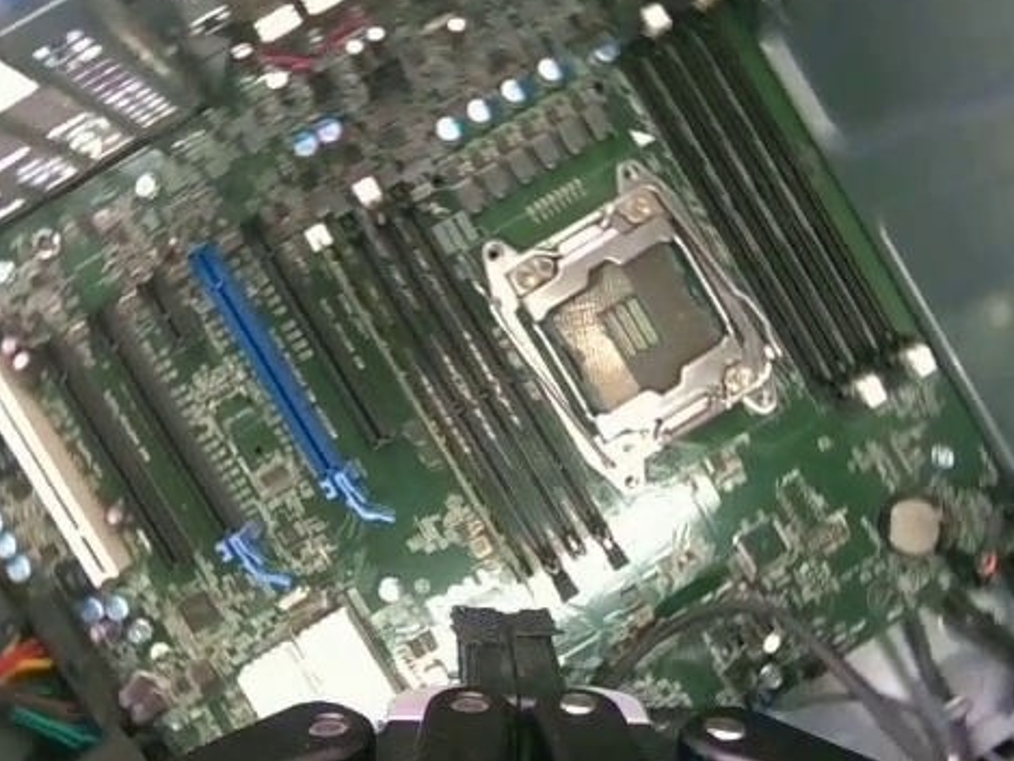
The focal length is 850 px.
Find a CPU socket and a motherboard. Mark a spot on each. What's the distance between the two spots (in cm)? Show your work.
CPU socket: at (641, 340), depth ≈ 30.4 cm
Motherboard: at (500, 303), depth ≈ 29.9 cm
Difference across the image ≈ 5.2 cm
Depth difference = 30.4 - 29.9 = 0.5 cm
Straight-line distance = sqrt(difference across the image^2 + depth difference^2) = sqrt(5.2^2 + 0.5^2) = 5.2 cm
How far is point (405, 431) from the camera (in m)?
0.302
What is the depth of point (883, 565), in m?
0.309
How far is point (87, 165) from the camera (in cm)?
28.9
